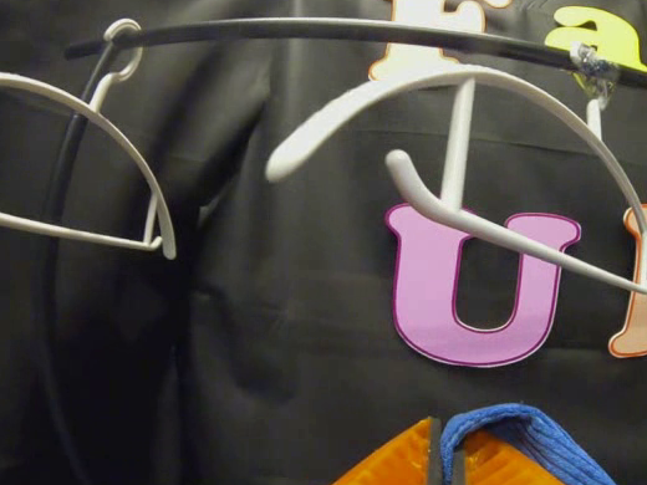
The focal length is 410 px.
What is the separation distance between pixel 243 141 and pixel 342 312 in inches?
14.61

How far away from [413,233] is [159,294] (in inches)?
16.10

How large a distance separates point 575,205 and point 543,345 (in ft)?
0.861

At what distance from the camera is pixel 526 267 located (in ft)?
1.785

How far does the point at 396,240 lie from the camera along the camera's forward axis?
615mm

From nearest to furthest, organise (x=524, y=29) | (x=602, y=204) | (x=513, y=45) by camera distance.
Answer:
(x=513, y=45) < (x=602, y=204) < (x=524, y=29)

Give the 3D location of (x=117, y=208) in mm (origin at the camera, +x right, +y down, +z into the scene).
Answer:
(-246, -42, 420)

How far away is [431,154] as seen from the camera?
2.040ft

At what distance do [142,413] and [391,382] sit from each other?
40.4 centimetres

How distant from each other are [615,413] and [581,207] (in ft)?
1.328

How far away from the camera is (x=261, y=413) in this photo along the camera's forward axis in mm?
600

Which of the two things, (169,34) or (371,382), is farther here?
(371,382)

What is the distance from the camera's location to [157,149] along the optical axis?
49.5 centimetres

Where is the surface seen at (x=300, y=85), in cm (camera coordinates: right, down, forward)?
(-6.2, -34.0, 72.0)

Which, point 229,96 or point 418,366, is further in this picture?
point 229,96

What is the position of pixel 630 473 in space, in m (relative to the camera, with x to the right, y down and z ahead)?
(0.477, 0.473, 0.419)

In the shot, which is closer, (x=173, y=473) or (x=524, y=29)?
(x=173, y=473)

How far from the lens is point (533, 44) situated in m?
0.218

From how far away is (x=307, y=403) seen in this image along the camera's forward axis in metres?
0.594

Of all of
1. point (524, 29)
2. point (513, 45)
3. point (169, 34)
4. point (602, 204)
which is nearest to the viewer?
point (513, 45)

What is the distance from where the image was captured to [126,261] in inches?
18.72

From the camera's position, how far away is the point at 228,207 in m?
0.670

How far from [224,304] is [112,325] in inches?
8.44
